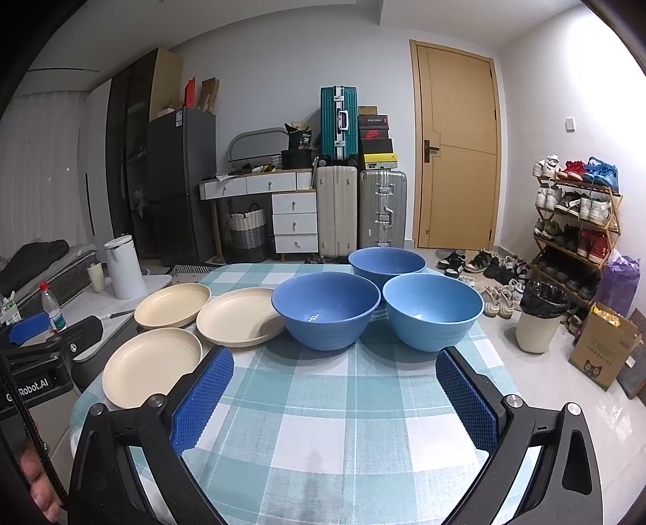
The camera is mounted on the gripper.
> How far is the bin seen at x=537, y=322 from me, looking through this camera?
approx. 0.826 metres
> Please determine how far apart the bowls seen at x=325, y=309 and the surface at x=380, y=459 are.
approx. 0.284 metres
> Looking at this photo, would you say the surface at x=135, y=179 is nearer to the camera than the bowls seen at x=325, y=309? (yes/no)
no
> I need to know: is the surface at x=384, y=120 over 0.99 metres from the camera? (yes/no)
yes
